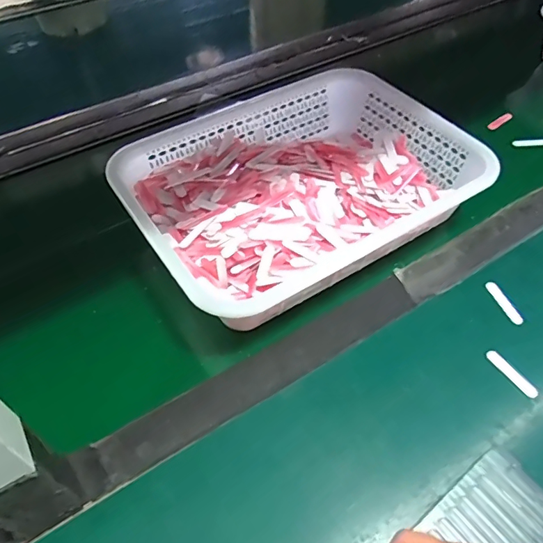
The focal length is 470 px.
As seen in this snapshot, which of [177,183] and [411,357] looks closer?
[411,357]

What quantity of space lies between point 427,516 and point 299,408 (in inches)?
4.88

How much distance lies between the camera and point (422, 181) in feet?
1.868

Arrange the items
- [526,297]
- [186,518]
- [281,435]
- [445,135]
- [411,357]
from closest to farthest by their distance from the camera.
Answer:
[186,518] < [281,435] < [411,357] < [526,297] < [445,135]

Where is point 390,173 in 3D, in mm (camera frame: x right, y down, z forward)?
(146, -120, 576)

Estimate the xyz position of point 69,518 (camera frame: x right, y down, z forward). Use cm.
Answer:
(-14.9, 18.3, 34.7)

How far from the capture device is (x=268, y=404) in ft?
1.291

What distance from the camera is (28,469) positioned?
281 millimetres

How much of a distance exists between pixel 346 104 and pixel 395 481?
468mm

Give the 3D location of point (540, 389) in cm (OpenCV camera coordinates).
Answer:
(23.9, 10.5, 41.7)

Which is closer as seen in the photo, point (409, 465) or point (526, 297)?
point (409, 465)

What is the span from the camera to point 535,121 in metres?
0.796

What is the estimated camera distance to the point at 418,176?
56.7 cm

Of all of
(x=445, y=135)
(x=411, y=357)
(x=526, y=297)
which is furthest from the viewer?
(x=445, y=135)

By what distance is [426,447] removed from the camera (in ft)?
1.255

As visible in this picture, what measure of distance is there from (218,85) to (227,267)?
0.410 meters

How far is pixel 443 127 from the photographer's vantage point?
0.539 meters

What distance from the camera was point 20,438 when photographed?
0.289m

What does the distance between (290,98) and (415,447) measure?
0.429 meters

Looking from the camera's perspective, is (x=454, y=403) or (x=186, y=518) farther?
(x=454, y=403)

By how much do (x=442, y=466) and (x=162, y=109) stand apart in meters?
0.591

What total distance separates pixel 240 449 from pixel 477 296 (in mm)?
283

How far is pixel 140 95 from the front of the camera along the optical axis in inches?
29.07
